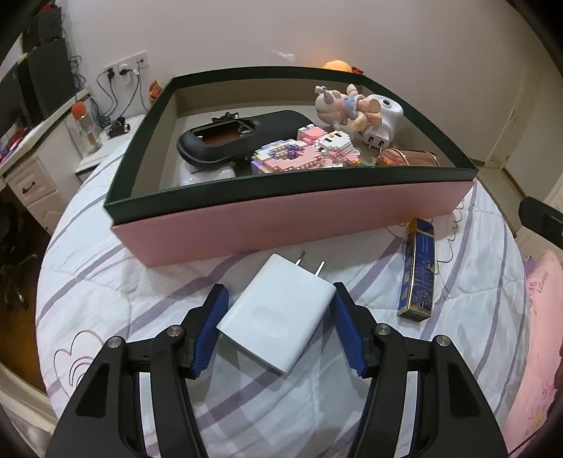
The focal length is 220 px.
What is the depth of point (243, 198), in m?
0.100
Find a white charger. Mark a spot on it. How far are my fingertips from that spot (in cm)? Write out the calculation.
Where the fingertips would meet: pixel (276, 288), depth ≈ 13.1 cm
White charger: pixel (278, 312), depth ≈ 9.5 cm
Ahead = object depth − fingertip depth = 9.5 − 13.1 = -3.6 cm
Right of the fingertips ≈ 0.1 cm
Down from the fingertips ≈ 0.2 cm
Straight-line distance = √(ahead² + right² + down²) = √((-3.6)² + 0.1² + 0.2²) = 3.6 cm
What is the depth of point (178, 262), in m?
0.127
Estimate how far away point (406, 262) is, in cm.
13.4
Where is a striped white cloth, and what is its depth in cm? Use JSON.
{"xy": [96, 293], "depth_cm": 10.7}
